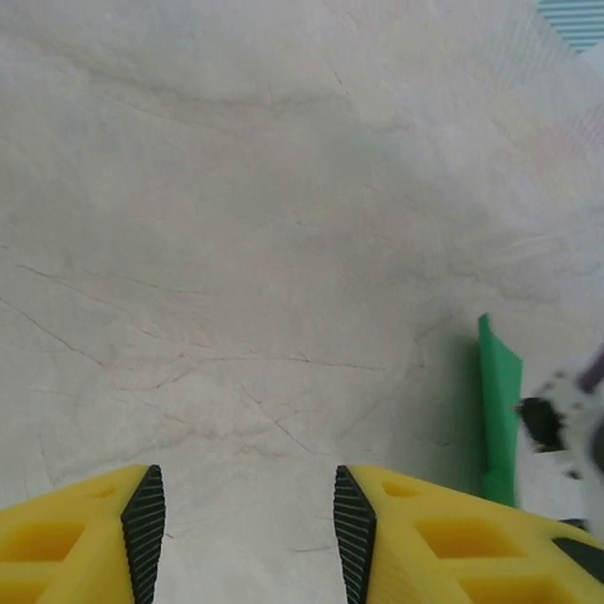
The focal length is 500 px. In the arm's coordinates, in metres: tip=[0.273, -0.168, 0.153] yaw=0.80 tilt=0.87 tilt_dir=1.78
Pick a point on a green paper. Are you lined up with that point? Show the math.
Green paper: pixel (501, 365)
Spot straight below the gripper: (64, 452)
Gap right in the picture ≈ 0.284 m
Gap up in the picture ≈ 0.047 m
Picture right, in the arm's axes = (cos(yaw), sin(yaw)) = (cos(0.80), sin(0.80)) = (0.697, 0.717)
Picture up, in the arm's axes = (-sin(yaw), cos(yaw)) = (-0.717, 0.697)
Move = gap right × picture right + gap up × picture up = 0.284 × (0.697, 0.717) + 0.047 × (-0.717, 0.697) = (0.164, 0.236) m
New position = tip + move = (0.273, -0.168) + (0.164, 0.236) = (0.437, 0.068) m
Length of the move = √(0.164² + 0.236²) = 0.287 m
Lined up (within 0.02 m)? 0.287 ≥ 0.02, so no
